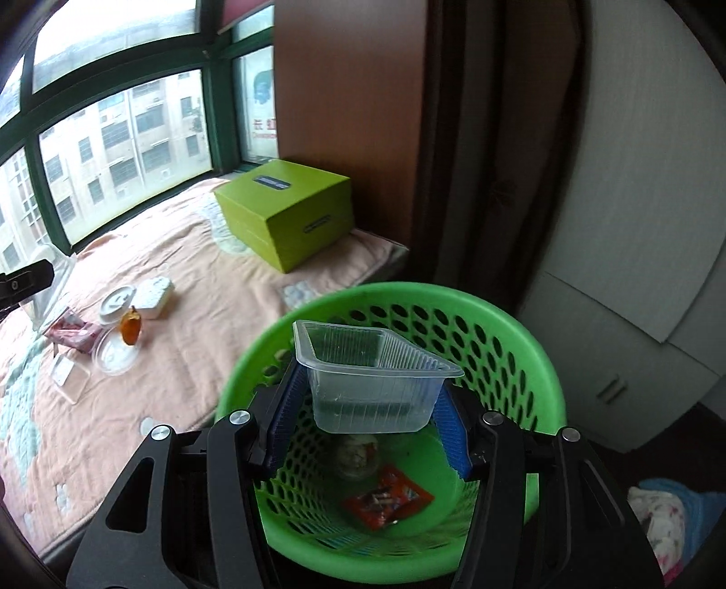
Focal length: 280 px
[INFO] measured depth of the green basket seen at (x=536, y=344) (mm): 199
[INFO] pixel (x=480, y=140) range from camera (mm): 472
[INFO] pixel (x=495, y=206) range from camera (mm): 579
[INFO] pixel (x=540, y=176) depth (mm): 483
[INFO] depth margin pixel (x=585, y=315) over pixel (x=348, y=452) (mm): 150
[INFO] true distance pixel (x=585, y=315) to the green basket seen at (x=536, y=344) (mm): 431
[INFO] pixel (x=581, y=250) depth estimate (mm): 413
